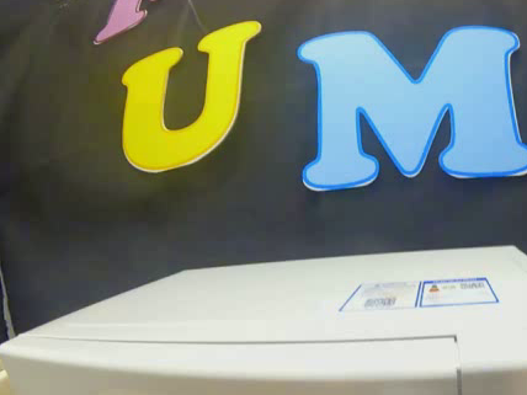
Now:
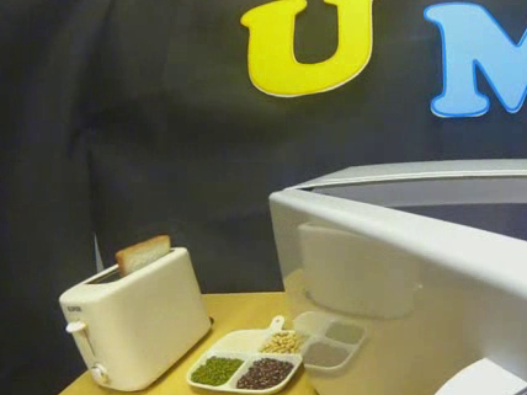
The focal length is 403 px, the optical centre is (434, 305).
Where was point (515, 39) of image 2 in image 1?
[415, 74]
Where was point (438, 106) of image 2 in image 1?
[312, 176]
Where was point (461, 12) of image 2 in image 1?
[344, 45]
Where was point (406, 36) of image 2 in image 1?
[284, 83]
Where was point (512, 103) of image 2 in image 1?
[410, 164]
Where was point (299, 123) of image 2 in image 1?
[165, 202]
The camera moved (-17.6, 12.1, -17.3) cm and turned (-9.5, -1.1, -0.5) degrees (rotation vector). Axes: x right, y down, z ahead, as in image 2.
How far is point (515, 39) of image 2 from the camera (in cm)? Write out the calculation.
In image 1: (415, 74)
Lens distortion: too large to triangulate
Estimated depth ~ 61.8 cm
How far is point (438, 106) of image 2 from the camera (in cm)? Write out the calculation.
In image 1: (312, 176)
Lens distortion: too large to triangulate
Estimated depth ~ 68.5 cm
